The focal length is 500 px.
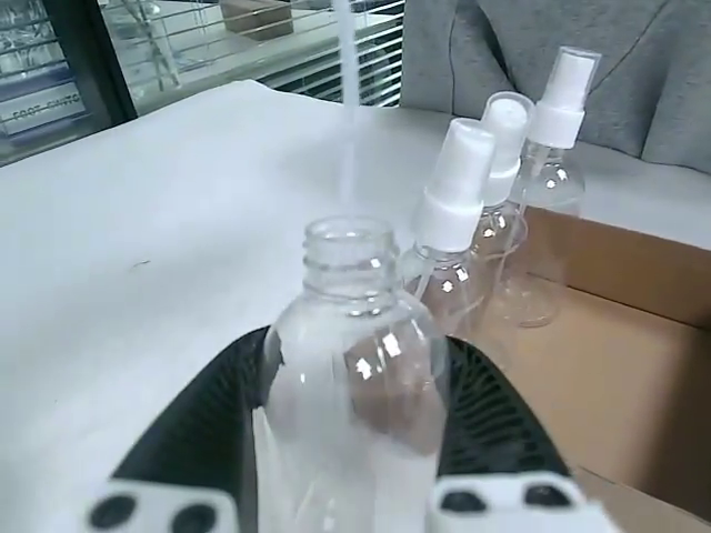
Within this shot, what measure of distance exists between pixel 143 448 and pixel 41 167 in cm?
53.0

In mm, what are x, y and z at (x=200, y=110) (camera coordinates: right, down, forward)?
(-197, -188, 603)

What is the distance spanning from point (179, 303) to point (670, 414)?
0.296 m

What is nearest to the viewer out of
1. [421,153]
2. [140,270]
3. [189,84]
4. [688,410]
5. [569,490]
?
[569,490]

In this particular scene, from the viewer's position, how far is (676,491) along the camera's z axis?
0.230 metres

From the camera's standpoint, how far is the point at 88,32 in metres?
0.583

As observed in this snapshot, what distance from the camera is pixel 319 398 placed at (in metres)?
0.127

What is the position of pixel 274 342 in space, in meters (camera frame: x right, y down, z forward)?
(-0.023, 0.019, 0.129)

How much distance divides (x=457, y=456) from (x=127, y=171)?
0.485m

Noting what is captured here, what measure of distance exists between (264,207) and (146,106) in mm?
369

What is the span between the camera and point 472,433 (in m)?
0.098

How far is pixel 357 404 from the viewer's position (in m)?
0.128

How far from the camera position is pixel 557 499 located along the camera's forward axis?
80mm

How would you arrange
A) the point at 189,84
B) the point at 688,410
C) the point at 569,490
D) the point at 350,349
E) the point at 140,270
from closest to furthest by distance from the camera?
the point at 569,490, the point at 350,349, the point at 688,410, the point at 140,270, the point at 189,84

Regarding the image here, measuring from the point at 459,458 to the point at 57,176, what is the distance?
20.74 inches

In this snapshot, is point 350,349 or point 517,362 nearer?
point 350,349

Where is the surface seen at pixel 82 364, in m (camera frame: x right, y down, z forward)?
(-0.165, 0.057, 0.294)

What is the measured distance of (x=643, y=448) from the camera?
0.248 metres

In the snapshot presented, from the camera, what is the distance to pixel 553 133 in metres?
0.240

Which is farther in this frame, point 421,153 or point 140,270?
point 421,153

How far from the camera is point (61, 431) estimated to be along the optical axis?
0.847 ft

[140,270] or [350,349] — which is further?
[140,270]

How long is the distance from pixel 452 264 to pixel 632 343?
0.168 meters
